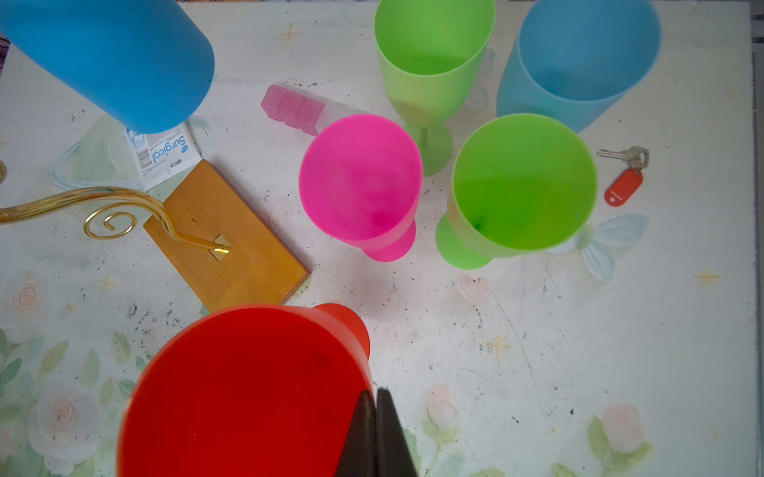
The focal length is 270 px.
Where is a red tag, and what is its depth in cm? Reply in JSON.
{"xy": [627, 183], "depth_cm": 30.7}
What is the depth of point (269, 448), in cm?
12.4
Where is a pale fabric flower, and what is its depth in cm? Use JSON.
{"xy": [622, 423], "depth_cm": 28.1}
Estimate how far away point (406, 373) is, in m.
0.32
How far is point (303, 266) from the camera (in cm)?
33.1
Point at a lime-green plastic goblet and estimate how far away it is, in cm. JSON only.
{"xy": [523, 186], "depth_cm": 21.8}
